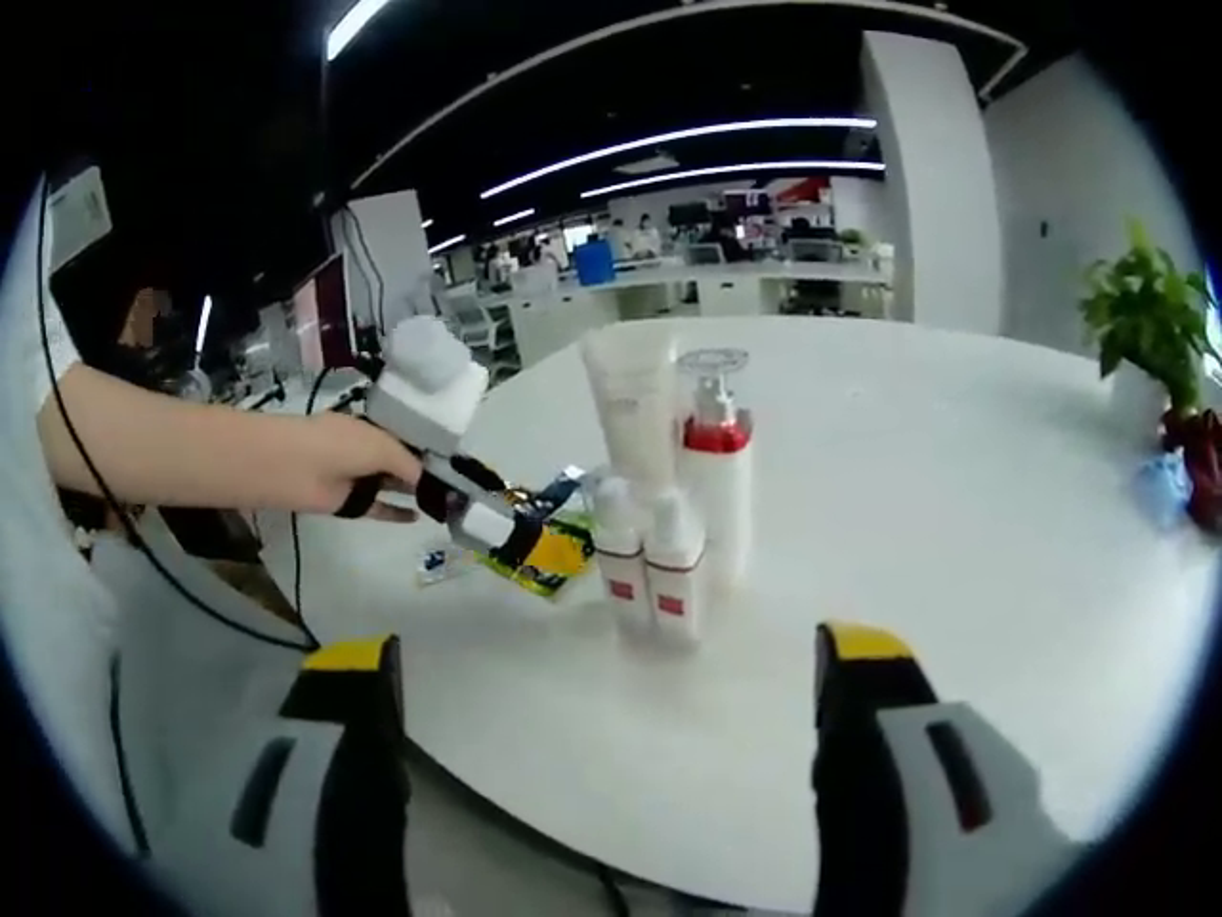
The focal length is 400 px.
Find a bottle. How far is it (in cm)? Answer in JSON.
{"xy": [676, 533], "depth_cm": 18.8}
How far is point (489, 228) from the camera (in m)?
5.004
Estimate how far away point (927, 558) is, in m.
0.235
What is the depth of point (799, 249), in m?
3.073
